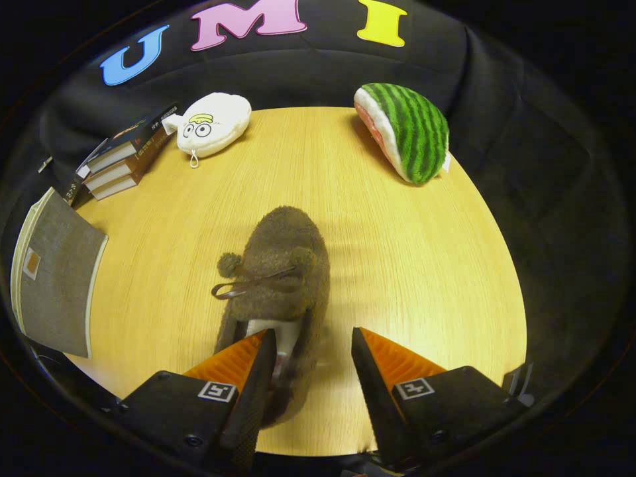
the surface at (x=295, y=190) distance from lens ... 315 millimetres
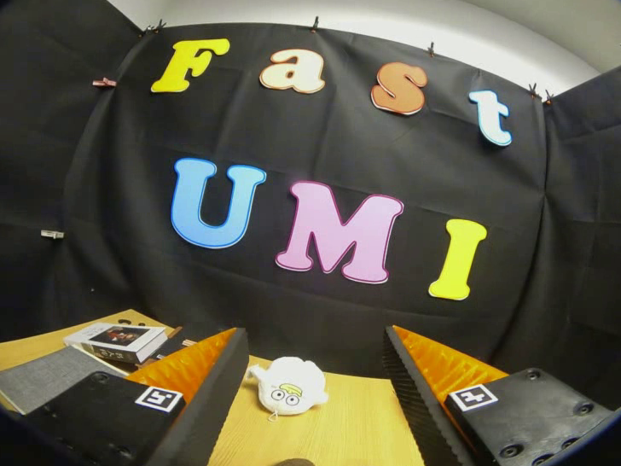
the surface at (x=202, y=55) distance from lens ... 919 millimetres
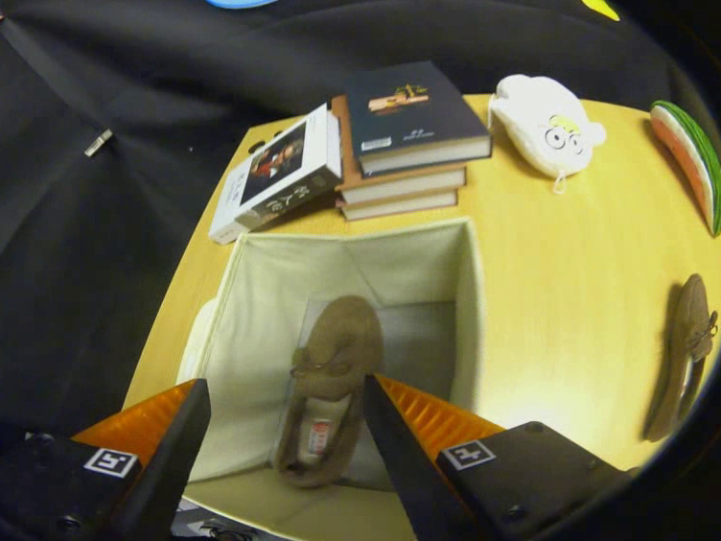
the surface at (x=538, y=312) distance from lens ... 324 millimetres
